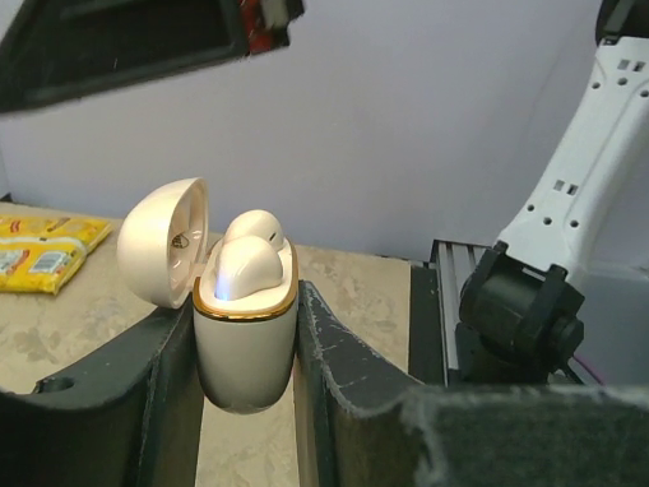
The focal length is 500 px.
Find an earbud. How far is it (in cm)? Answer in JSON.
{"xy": [249, 263], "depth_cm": 10.7}
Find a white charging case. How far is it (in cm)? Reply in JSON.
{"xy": [246, 335], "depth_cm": 10.1}
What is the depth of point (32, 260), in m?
0.63
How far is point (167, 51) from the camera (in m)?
0.15
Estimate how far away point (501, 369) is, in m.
0.43
